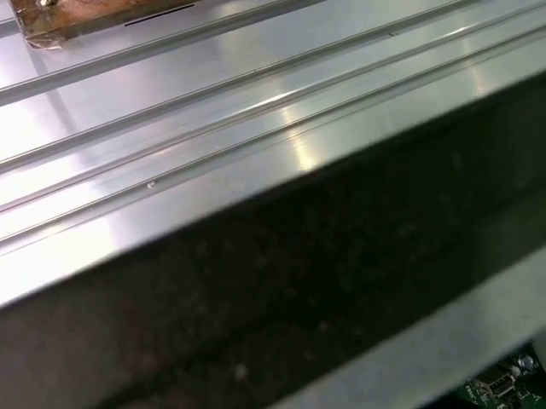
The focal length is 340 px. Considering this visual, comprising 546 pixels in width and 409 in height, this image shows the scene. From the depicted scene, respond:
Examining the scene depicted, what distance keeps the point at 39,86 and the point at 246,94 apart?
11.9cm

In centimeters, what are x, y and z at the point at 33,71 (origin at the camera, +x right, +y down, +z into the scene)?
(-13.7, -7.9, 19.1)

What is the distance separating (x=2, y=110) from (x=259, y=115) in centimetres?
14.4

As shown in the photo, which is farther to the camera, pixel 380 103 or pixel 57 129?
pixel 380 103

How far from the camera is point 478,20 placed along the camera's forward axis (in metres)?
0.243

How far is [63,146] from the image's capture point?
0.188 meters

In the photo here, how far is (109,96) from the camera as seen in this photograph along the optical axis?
196mm

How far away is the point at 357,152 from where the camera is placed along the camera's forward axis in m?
0.205

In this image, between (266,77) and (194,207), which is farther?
(266,77)

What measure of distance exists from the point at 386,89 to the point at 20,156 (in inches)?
8.83

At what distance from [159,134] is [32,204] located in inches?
3.08

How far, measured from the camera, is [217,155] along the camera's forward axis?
0.201 meters

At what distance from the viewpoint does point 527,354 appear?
0.183 metres

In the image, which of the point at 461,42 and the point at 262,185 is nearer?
the point at 262,185

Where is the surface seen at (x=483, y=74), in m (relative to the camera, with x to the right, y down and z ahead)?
(0.148, -0.095, 0.235)

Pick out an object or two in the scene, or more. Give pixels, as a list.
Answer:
- dark case wall (299, 282)

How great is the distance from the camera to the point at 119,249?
0.177 meters

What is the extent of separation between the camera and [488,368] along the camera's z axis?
0.177 meters
